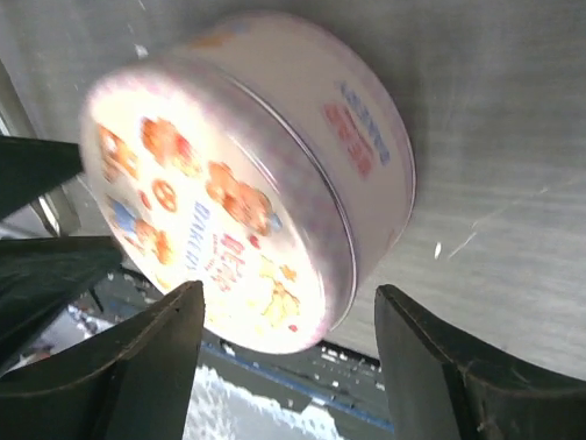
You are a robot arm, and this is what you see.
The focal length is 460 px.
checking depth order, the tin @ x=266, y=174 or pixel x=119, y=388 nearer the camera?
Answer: pixel x=119, y=388
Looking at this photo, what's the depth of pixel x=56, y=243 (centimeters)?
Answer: 17.5
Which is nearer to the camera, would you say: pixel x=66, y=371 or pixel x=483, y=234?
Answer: pixel x=66, y=371
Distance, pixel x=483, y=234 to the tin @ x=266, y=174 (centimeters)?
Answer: 10.3
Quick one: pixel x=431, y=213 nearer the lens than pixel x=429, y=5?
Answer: No
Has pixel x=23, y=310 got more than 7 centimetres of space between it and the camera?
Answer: Yes
